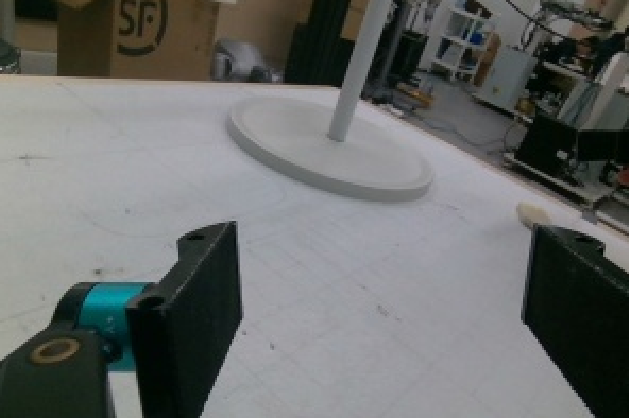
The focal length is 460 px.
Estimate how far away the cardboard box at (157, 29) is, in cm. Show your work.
Real span ≈ 55.8 cm
Opposite edges: (59, 26), (214, 32)
Span in the image = √((214 − 59)² + (32 − 26)²) = 155 px
Distance from the camera = focal length × real span / span in the image = 460 × 55.8 / 155 = 165.6 cm
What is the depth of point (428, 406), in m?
0.209
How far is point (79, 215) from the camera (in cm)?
24.6
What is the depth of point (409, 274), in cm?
30.3
